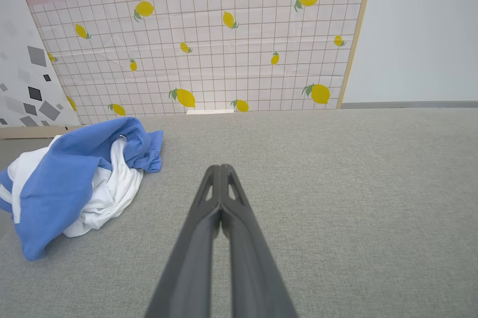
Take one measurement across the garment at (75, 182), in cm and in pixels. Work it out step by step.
Real span ~ 22.0 cm
Edge pixels: (12, 215), (162, 138)
Apparent span = sqrt((162 - 12)**2 + (215 - 138)**2) = 169 px
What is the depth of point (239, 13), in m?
0.805
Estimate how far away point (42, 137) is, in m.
1.214
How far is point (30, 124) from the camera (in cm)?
116.5
